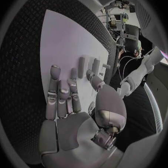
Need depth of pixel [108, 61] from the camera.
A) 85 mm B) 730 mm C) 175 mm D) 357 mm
D
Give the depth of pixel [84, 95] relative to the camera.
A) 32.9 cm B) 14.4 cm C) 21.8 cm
C
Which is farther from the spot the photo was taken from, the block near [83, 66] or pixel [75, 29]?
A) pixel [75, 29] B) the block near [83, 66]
B
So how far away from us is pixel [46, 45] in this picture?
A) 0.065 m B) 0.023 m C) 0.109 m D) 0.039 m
A
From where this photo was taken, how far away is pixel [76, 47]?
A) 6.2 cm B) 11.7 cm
B
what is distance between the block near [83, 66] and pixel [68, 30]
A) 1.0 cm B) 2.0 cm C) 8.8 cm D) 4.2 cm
C
